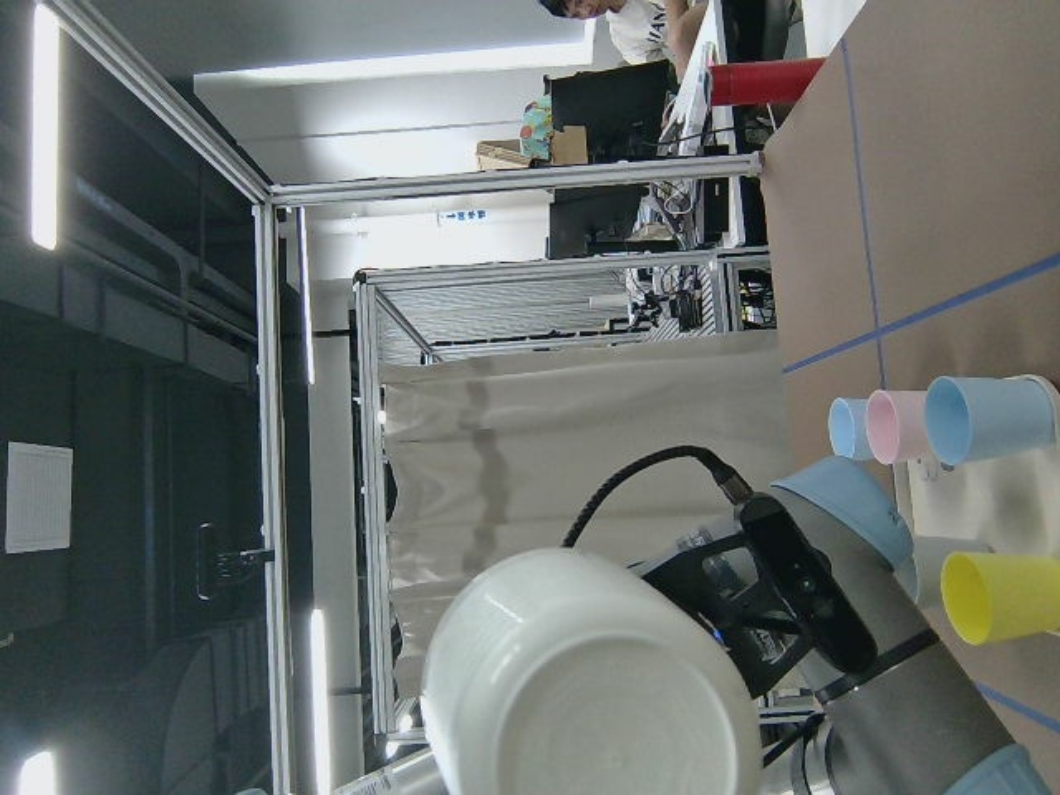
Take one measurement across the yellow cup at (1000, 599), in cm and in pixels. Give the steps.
Actual size: about 6.7 cm
Edge pixels: (1000, 555), (1000, 640)
Apparent size = 640 - 555 = 85 px
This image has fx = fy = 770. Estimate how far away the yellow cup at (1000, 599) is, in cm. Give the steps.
Depth = focal length * actual size / apparent size = 770 * 6.7 / 85 = 60.7 cm
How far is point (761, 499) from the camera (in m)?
0.359
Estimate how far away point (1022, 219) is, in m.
0.669
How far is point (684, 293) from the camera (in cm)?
226.8
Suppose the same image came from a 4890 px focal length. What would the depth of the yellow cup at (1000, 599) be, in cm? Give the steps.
Depth = focal length * actual size / apparent size = 4890 * 6.7 / 85 = 385.4 cm
